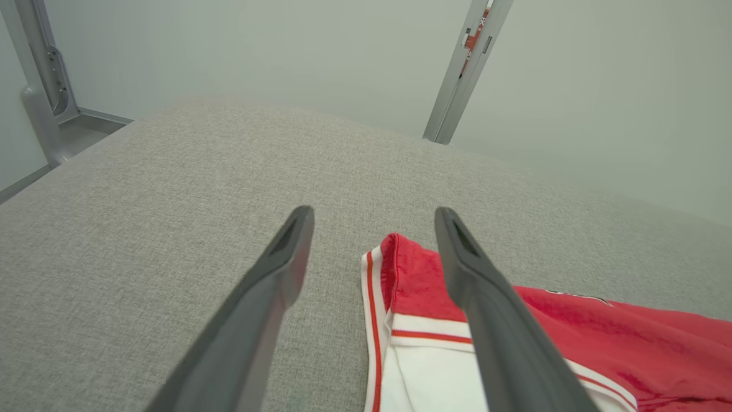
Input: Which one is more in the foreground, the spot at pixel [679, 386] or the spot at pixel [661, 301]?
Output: The spot at pixel [679, 386]
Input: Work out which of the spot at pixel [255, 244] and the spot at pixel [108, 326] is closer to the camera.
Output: The spot at pixel [108, 326]
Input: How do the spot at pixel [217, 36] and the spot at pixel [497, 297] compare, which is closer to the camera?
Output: The spot at pixel [497, 297]
